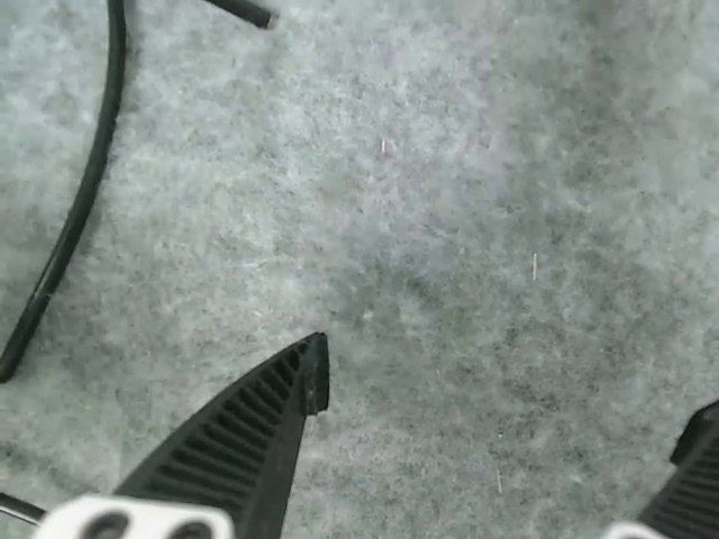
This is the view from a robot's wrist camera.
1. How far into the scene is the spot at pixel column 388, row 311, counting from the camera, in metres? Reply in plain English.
From where the picture was taken, the spot at pixel column 388, row 311 is about 0.136 metres away.
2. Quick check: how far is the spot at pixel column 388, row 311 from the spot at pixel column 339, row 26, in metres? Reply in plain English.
Straight-line distance, the spot at pixel column 388, row 311 to the spot at pixel column 339, row 26: 0.076 metres.
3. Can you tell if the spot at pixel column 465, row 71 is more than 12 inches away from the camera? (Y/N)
N
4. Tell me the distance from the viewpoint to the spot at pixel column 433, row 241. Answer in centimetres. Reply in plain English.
Relative to the camera, the spot at pixel column 433, row 241 sits at a depth of 13.6 centimetres.
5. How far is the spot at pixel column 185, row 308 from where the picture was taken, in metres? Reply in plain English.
The spot at pixel column 185, row 308 appears at a camera distance of 0.133 metres.
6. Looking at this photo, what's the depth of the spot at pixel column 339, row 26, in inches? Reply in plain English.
The camera is separated from the spot at pixel column 339, row 26 by 5.2 inches.
